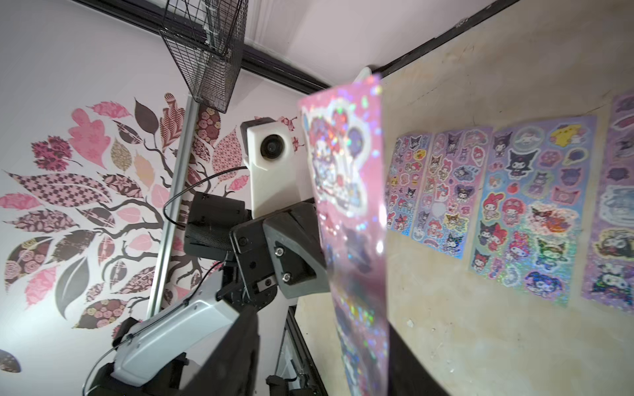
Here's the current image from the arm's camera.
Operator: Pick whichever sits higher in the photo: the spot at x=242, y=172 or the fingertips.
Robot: the spot at x=242, y=172
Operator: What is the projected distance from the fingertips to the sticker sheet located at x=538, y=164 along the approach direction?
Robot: 15.9 cm
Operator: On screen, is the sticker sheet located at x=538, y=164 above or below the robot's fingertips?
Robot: above
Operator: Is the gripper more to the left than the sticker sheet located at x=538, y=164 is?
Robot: yes
